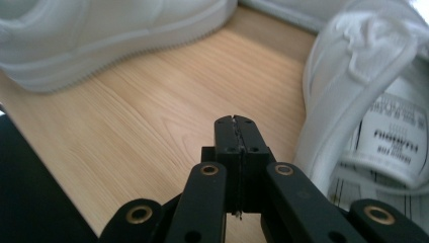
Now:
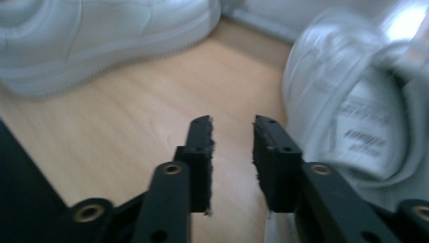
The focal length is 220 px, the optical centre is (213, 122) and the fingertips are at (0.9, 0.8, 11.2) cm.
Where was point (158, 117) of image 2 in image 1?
[171, 115]
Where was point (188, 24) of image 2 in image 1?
[203, 13]
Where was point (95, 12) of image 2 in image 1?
[103, 1]
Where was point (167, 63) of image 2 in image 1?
[179, 55]
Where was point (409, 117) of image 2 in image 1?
out of view
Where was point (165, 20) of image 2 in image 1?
[177, 9]
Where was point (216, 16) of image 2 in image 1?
[232, 4]
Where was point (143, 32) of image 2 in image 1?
[154, 22]
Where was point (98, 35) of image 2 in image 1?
[106, 26]
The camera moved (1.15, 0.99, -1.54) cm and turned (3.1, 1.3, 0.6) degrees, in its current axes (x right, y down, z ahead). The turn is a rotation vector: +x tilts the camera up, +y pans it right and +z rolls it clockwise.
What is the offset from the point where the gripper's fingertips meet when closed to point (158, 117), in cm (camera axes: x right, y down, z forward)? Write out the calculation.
In image 1: (171, 115)
Lens distortion: small
With the camera's turn undone = (171, 115) rotated by (-3.1, -1.3, -0.6) degrees = (166, 127)
Parallax in y = 127 - 117 = 10 px
Pixels from centre = 127 - 122 = 5 px
Depth = (focal length * move down - pixels from centre * move ahead) / parallax = (220 * 0.99 - 5 * (-1.54)) / 10 = (217.8 - (-7.7)) / 10 = 225.5 / 10 = 22.6 cm
Right of the camera = (x - centre x) * depth / focal length = (158 - 213) * 22.6 / 220 = -5.7 cm
Down from the camera = (y - centre y) * depth / focal length = (117 - 122) * 22.6 / 220 = -0.5 cm
Offset = (right, down, depth) - fingertips = (-5.7, -0.5, 22.6) - (0.9, 0.8, 11.2) = (-6.6, -1.3, 11.4) cm
Is that point where the fingertips would close? no
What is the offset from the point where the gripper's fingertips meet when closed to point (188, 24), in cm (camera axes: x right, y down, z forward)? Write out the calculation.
In image 1: (203, 13)
Lens distortion: small
With the camera's turn undone = (203, 13) rotated by (-3.1, -1.3, -0.6) degrees = (197, 27)
Parallax in x = 197 - 188 = 9 px, too small to triangulate
Depth ~ 27.5 cm
Right of the camera = (x - centre x) * depth / focal length = (188 - 213) * 27.5 / 220 = -3.1 cm
Down from the camera = (y - centre y) * depth / focal length = (24 - 122) * 27.5 / 220 = -12.2 cm
Offset = (right, down, depth) - fingertips = (-3.1, -12.2, 27.5) - (0.9, 0.8, 11.2) = (-4.0, -13.0, 16.3) cm
Is that point where the fingertips would close? no
